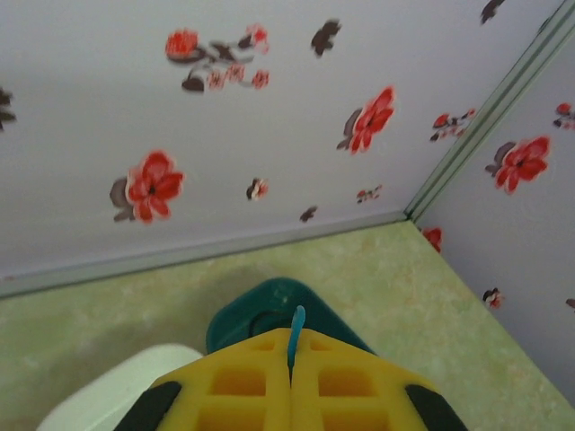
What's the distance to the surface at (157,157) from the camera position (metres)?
~0.414 m
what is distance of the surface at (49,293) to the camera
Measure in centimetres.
~42.2 cm
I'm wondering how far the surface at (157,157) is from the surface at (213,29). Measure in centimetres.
~15.7 cm
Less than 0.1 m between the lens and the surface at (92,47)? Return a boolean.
false
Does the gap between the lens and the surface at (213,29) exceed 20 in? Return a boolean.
false
